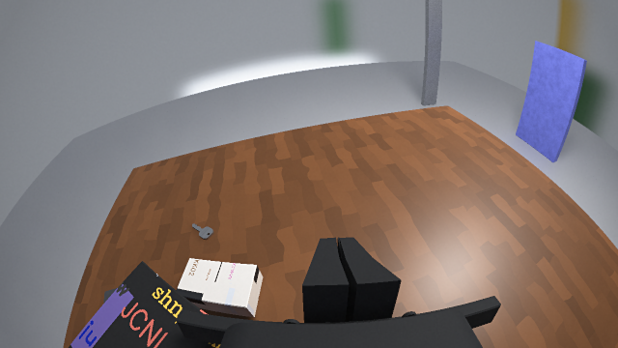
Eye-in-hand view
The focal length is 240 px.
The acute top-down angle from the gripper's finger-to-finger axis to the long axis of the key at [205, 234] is 29 degrees.
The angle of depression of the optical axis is 37 degrees.
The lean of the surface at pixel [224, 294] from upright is 90 degrees.
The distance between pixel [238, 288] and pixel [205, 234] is 118 mm.
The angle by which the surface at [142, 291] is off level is 0 degrees.
